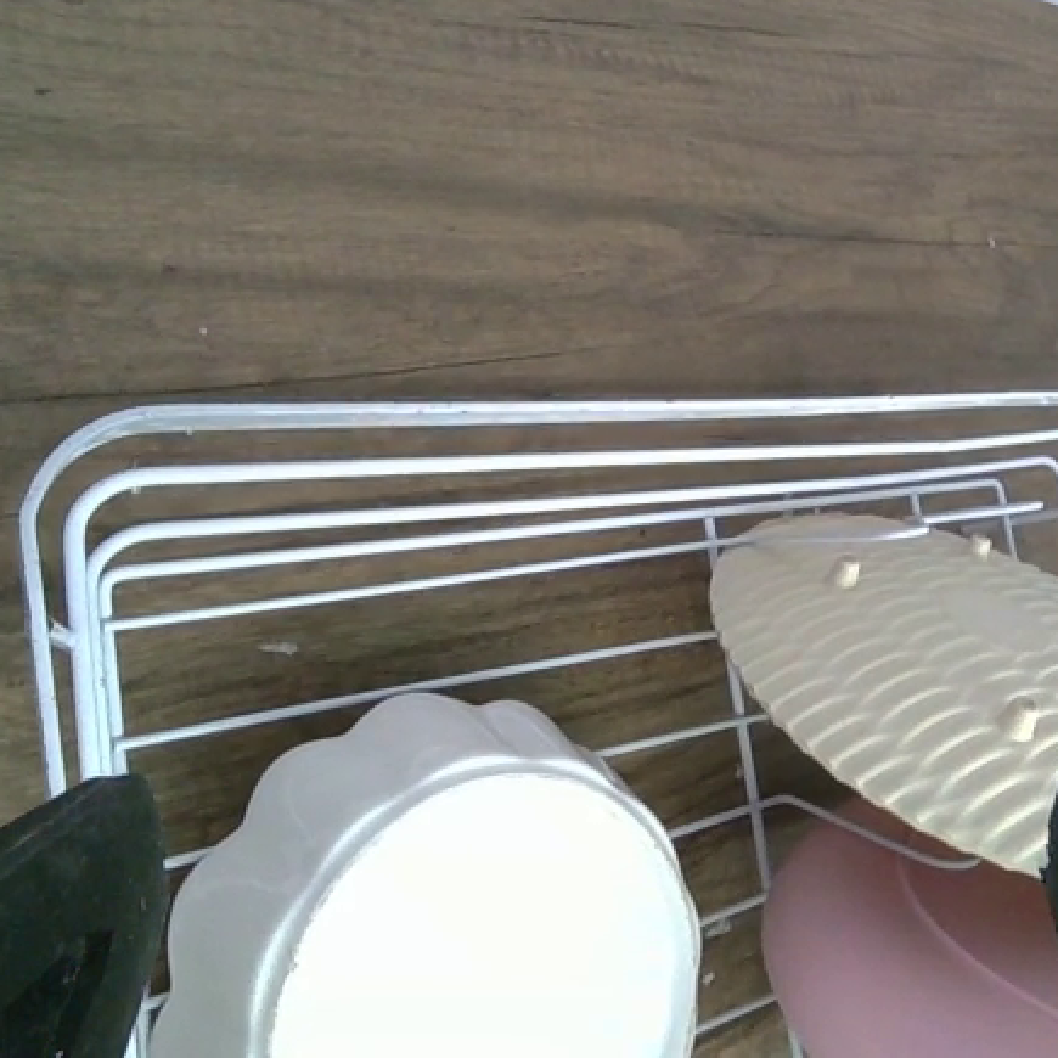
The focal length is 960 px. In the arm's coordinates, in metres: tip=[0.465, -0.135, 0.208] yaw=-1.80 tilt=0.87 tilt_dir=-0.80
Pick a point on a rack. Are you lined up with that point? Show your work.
Rack: pixel (176, 521)
Going straight down, the gripper lands at: (211, 778)
Gap right in the picture ≈ -0.016 m
Gap up in the picture ≈ 0.069 m
Picture right, in the arm's axes = (cos(yaw), sin(yaw)) = (cos(-1.80), sin(-1.80)) = (-0.227, -0.974)
Picture up, in the arm's axes = (-sin(yaw), cos(yaw)) = (0.974, -0.227)
Move = gap right * picture right + gap up * picture up = -0.016 * (-0.227, -0.974) + 0.069 * (0.974, -0.227) = (0.071, 0.000) m
New position = tip + move = (0.465, -0.135) + (0.071, 0.000) = (0.536, -0.135) m
Distance to move = sqrt(0.071^2 + 0.000^2) = 0.071 m
Lined up (within 0.02 m)? 0.071 >= 0.02, so no
